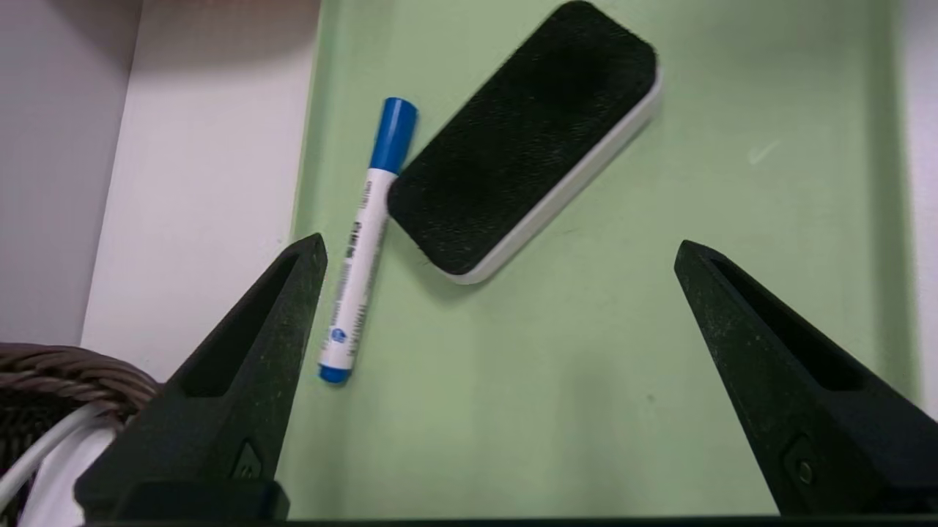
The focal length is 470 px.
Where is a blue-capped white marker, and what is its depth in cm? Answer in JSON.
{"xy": [399, 114], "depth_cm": 23.6}
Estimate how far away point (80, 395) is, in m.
0.155
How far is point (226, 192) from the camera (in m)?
0.286
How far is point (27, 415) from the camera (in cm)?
25.0
